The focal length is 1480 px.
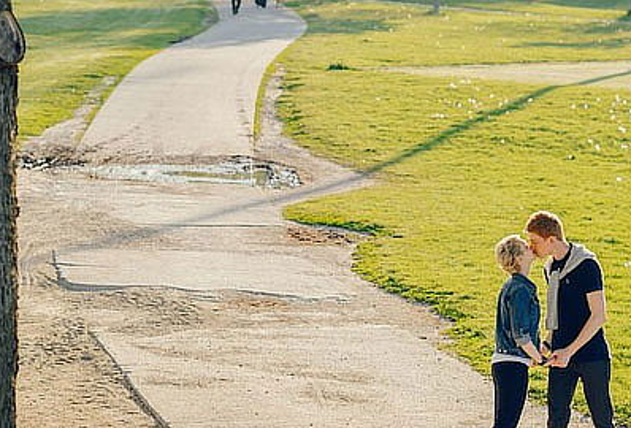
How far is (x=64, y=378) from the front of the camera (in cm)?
1019

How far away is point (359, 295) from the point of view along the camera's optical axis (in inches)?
523

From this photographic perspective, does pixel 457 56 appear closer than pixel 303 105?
No

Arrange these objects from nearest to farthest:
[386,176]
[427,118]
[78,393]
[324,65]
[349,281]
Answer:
[78,393] < [349,281] < [386,176] < [427,118] < [324,65]

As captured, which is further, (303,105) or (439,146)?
(303,105)

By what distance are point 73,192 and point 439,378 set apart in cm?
904

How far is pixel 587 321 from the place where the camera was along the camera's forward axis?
25.3 ft

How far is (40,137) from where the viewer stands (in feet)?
76.3

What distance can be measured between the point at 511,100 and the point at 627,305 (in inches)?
645

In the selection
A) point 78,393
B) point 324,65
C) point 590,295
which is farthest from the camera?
point 324,65

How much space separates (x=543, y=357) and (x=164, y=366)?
3.58 metres

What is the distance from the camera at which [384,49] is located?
41.7 meters

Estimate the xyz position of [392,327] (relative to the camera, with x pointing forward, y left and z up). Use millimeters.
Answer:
(12075, -626, -922)

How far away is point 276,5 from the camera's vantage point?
60870 millimetres

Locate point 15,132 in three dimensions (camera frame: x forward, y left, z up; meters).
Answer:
(6.11, 1.24, 0.34)

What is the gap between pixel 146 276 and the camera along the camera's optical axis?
44.2ft

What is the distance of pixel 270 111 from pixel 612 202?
1006 centimetres

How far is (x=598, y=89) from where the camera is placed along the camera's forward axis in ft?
101

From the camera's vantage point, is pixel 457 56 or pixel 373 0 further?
pixel 373 0

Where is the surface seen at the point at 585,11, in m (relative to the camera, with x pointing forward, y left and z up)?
(68.98, -12.44, 9.30)

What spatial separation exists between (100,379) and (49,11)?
43.3 meters

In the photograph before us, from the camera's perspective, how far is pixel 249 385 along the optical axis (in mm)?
9971

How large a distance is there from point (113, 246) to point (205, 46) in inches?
998
